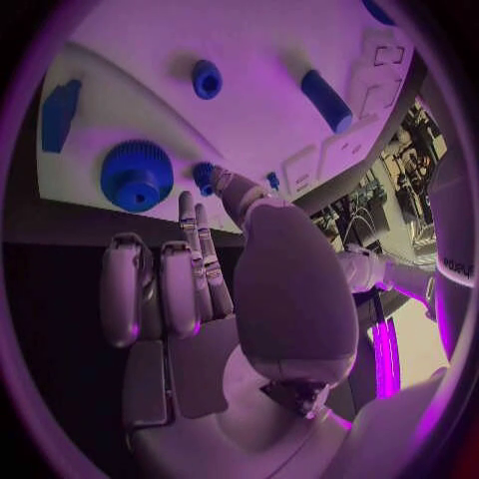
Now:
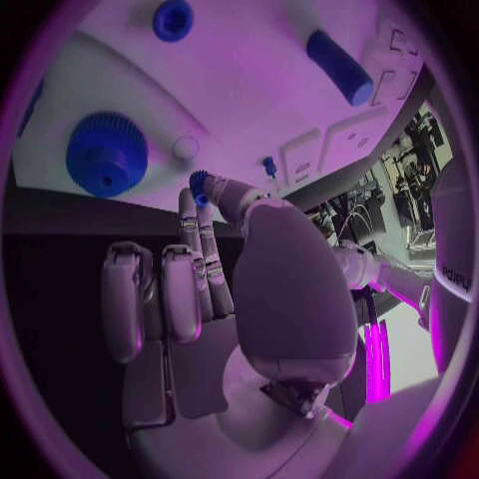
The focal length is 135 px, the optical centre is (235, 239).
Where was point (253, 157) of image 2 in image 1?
[259, 173]
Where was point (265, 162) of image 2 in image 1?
[269, 176]
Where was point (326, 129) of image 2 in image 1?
[321, 143]
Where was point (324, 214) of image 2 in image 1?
[328, 218]
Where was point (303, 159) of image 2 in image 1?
[303, 170]
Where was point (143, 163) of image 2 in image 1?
[169, 182]
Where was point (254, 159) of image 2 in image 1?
[260, 174]
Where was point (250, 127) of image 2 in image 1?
[257, 149]
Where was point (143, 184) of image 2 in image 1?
[164, 199]
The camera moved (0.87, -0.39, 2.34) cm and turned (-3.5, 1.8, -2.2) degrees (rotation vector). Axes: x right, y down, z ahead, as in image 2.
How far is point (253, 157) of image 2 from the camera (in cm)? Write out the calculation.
In image 1: (259, 173)
Lens distortion: too large to triangulate
Depth by eye: about 14.6 cm
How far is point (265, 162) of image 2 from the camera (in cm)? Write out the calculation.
In image 1: (269, 176)
Lens distortion: too large to triangulate
Depth by eye: about 15.8 cm
